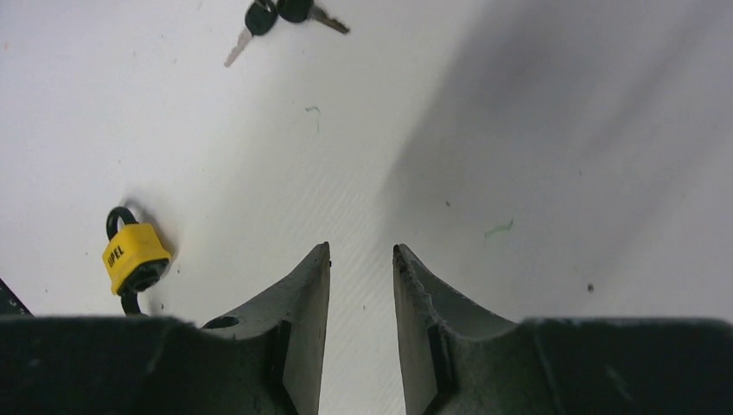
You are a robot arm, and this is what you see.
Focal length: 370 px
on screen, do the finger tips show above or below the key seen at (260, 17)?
The finger tips appear below the key seen at (260, 17) in the photo.
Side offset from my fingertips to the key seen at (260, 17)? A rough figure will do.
3 inches to the left, roughly.
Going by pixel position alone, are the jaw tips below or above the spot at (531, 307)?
The jaw tips appear above the spot at (531, 307) in the picture.
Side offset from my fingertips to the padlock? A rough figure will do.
6 inches to the left, roughly.
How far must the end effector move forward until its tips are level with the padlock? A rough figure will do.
Roughly 2 inches.
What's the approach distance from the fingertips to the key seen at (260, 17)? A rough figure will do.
Roughly 7 inches ahead of the tips.
